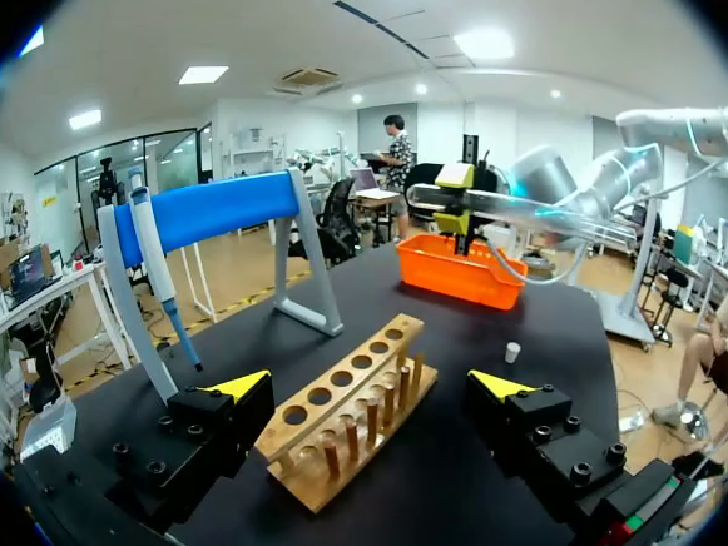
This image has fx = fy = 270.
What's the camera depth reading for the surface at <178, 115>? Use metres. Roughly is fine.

3.69m.

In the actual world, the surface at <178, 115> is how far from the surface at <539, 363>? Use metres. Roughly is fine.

6.22m.

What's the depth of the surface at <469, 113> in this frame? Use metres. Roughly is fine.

4.39m.

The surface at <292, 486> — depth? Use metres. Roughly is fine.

0.19m.

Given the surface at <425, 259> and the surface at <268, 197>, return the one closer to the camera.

The surface at <268, 197>.

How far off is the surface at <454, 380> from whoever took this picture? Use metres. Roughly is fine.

0.34m.

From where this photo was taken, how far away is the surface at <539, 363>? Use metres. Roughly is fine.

0.34m.

